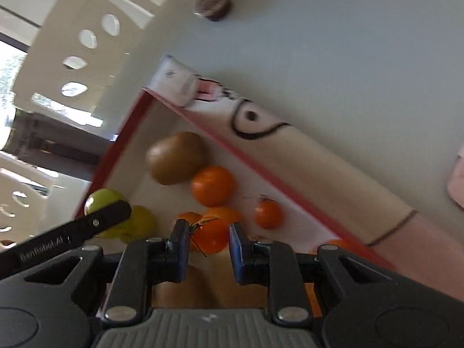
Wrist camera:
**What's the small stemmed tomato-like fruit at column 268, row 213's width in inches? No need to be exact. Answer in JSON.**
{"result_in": 1}

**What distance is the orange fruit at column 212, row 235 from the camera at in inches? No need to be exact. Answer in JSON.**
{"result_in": 10}

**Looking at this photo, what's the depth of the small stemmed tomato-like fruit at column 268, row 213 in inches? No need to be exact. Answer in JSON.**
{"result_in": 9}

